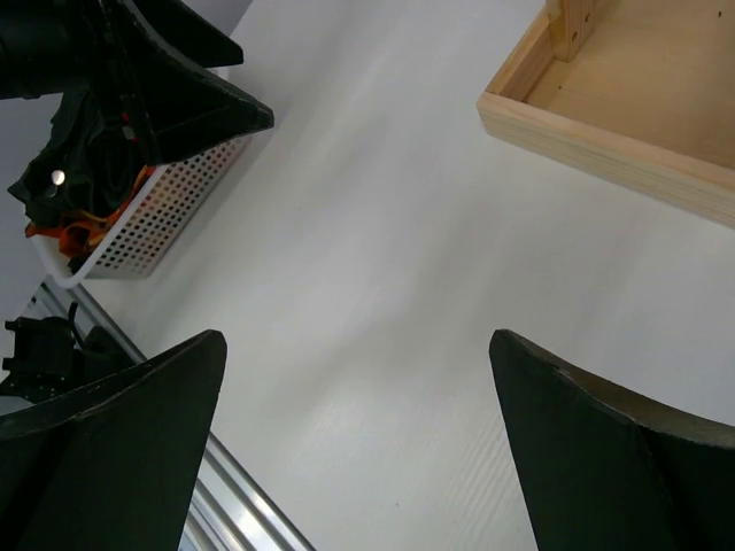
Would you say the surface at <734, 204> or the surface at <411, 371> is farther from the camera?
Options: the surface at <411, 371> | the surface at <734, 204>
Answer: the surface at <411, 371>
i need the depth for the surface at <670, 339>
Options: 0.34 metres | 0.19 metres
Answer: 0.34 metres
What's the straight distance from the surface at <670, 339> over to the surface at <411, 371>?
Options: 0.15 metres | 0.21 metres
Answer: 0.21 metres
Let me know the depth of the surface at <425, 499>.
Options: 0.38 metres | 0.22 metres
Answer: 0.38 metres
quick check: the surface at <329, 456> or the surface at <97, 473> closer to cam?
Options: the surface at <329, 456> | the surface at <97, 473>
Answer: the surface at <97, 473>
